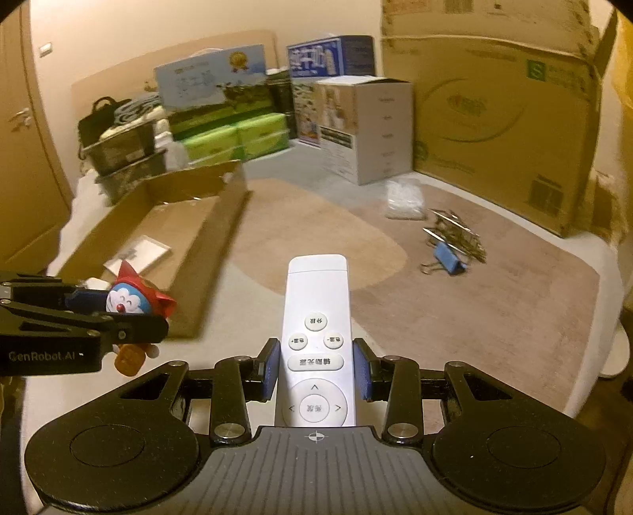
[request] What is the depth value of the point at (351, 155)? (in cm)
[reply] 47.7 centimeters from the camera.
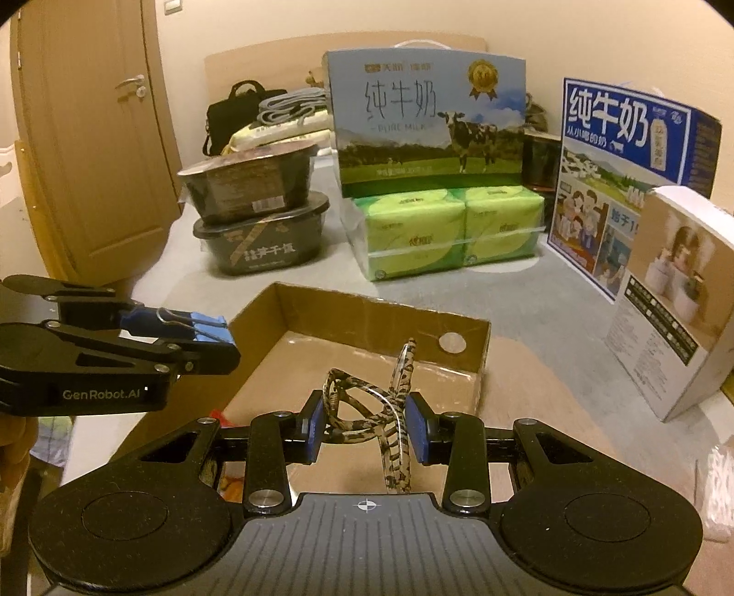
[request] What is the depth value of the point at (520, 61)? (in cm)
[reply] 33.4 centimeters from the camera.
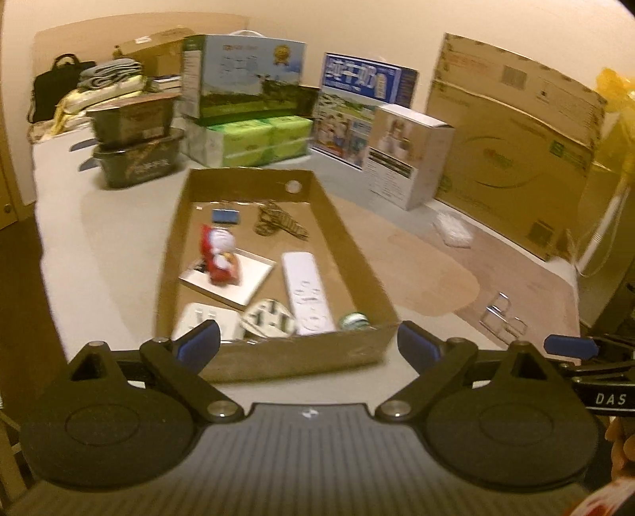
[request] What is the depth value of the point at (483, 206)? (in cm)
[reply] 57.7 centimeters from the camera.
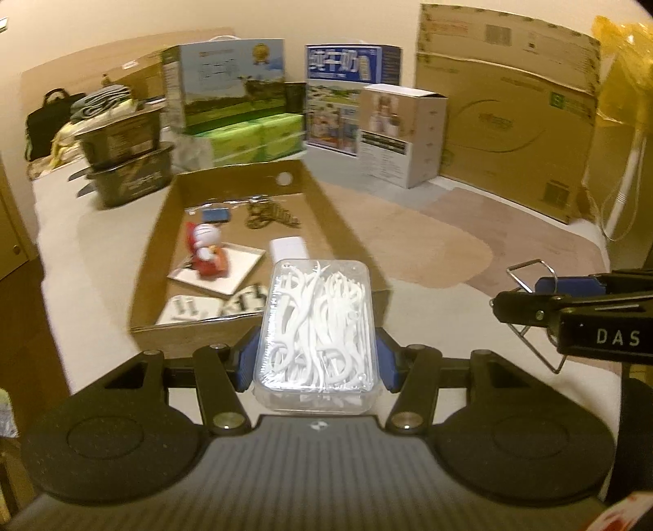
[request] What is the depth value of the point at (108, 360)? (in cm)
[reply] 24.0 centimeters from the camera.
